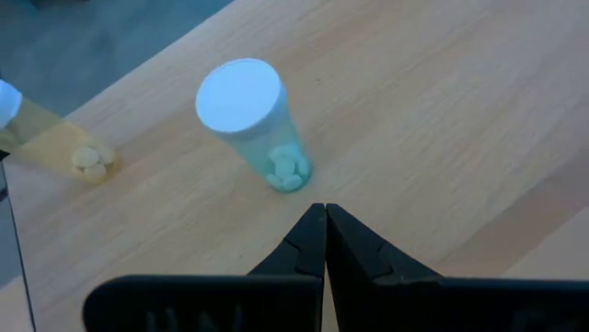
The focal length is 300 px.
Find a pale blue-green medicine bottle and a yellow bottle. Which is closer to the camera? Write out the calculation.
Pale blue-green medicine bottle: at (242, 105), depth ≈ 8.2 cm
Yellow bottle: at (43, 138), depth ≈ 13.0 cm
Depths: 8.2 < 13.0
Closer to the camera: pale blue-green medicine bottle
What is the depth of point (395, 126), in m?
0.128
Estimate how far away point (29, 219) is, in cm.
14.7
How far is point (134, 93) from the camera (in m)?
0.168
